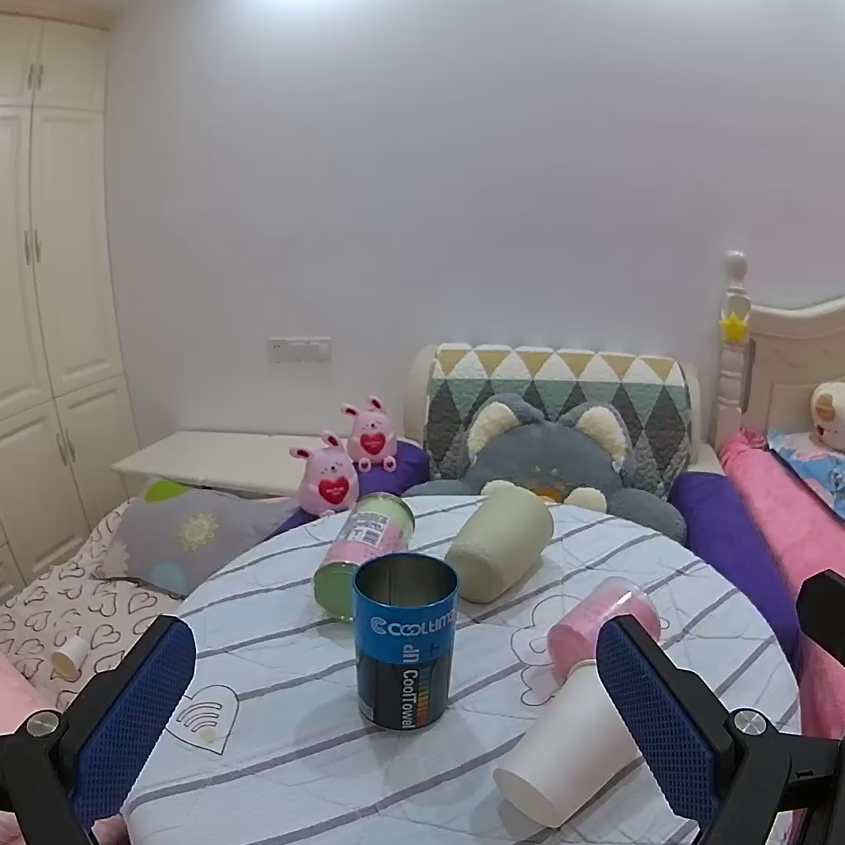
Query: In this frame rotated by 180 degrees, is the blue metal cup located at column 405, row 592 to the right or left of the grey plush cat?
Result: Right
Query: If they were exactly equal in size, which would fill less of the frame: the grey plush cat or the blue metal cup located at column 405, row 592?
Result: The grey plush cat
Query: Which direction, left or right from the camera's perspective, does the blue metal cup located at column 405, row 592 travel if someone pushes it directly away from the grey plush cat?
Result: Left
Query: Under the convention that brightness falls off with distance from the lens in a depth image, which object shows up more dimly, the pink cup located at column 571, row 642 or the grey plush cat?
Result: The grey plush cat
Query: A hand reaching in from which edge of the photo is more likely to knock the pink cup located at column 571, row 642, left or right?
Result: Right
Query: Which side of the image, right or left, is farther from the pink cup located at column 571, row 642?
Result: Left
